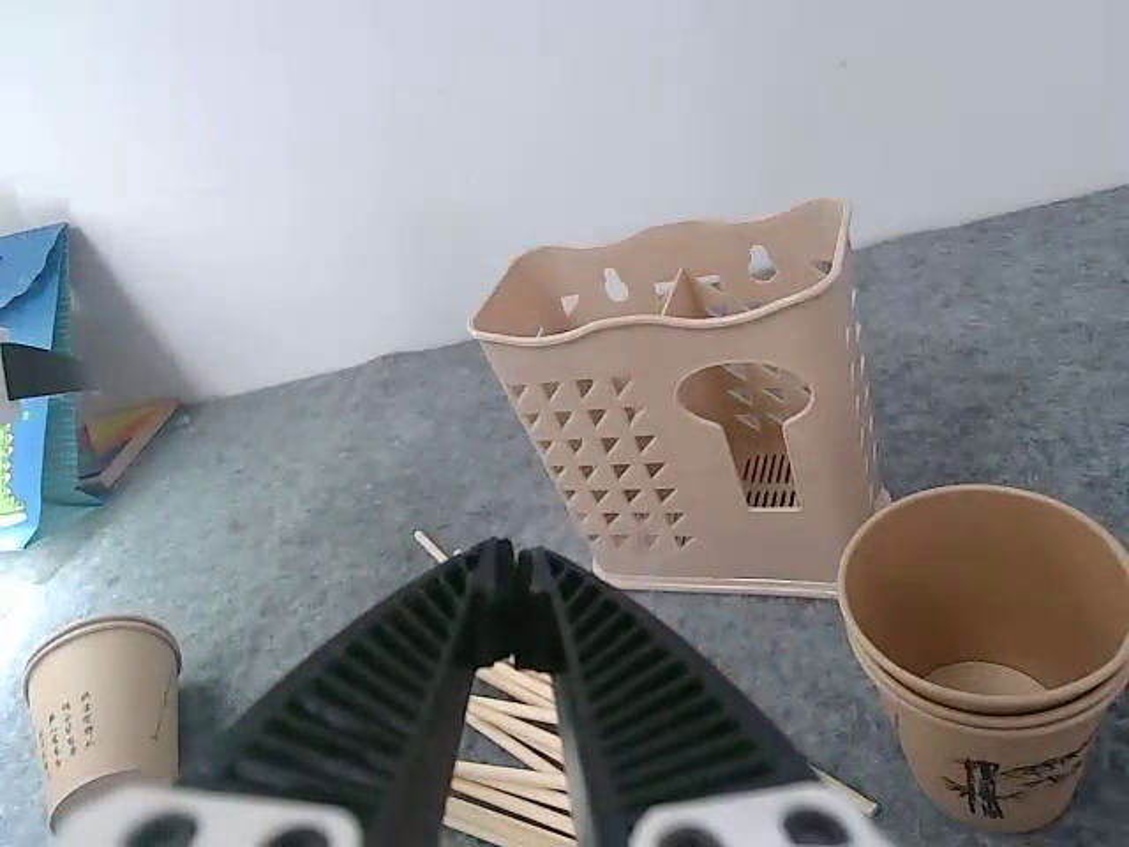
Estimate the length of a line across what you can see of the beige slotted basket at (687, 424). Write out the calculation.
Physical size ≈ 16.8 cm
Edge pixels: (654, 228), (698, 589)
Size in the image = √((698 − 654)² + (589 − 228)²) = 364 px
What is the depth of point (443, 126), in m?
0.563
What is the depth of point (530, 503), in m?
0.474
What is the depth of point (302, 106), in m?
0.567
